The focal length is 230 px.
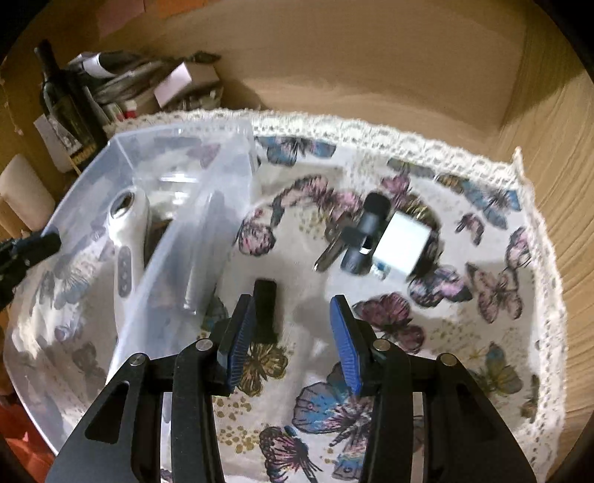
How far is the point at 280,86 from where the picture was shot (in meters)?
0.271

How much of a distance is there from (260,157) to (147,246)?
0.469ft

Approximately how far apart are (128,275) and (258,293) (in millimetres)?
98

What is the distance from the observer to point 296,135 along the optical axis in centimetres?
23.7

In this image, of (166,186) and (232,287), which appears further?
(166,186)

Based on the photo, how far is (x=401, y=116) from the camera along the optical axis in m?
0.254

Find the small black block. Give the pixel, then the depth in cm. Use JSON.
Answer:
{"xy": [265, 308], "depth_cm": 14.1}

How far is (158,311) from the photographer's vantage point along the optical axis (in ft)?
0.312

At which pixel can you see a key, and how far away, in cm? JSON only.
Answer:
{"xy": [332, 252], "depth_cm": 16.2}

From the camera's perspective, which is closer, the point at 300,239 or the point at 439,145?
the point at 300,239

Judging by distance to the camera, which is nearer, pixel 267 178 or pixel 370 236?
pixel 370 236

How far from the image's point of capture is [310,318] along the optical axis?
135mm

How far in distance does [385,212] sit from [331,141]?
134 mm

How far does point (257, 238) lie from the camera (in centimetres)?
17.2

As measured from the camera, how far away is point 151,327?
0.089m

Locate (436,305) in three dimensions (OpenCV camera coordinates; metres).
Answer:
(0.102, 0.039, 0.133)

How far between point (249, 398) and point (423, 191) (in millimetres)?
224

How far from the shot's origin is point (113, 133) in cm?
25.7

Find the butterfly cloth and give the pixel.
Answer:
[495,375]

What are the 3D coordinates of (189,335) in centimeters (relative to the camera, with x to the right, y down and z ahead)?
(-6.2, 5.4, 12.8)

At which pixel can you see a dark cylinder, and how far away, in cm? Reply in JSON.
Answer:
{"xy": [365, 237], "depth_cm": 14.1}

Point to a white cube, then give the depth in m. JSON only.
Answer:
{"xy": [402, 247], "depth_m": 0.128}
